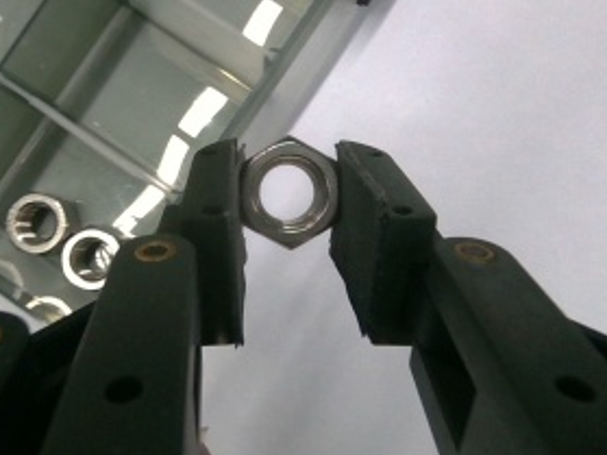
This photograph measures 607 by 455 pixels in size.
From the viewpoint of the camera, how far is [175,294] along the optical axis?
0.07 metres

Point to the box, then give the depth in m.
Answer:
[16,85], 0.126 m

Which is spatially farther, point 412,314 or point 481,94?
point 481,94

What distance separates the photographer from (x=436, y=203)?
0.585 ft

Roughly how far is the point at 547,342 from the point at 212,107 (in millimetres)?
138

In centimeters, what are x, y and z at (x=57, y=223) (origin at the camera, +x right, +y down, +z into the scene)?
(-8.4, -0.1, 15.5)

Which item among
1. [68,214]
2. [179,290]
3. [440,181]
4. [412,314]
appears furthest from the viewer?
[440,181]

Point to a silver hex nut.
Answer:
(290, 192)

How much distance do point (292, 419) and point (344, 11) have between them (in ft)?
0.49

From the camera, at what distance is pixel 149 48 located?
0.17 m

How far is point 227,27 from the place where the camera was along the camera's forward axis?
131mm

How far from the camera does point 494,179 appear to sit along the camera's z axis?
181 millimetres

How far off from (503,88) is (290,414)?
0.471 ft

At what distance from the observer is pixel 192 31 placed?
6.00 inches

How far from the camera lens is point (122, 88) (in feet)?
0.55

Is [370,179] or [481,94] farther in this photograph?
[481,94]

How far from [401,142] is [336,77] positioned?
34 mm

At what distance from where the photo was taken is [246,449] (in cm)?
17.0

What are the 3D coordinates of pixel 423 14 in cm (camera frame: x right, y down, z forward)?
(4.4, -7.9, 17.9)
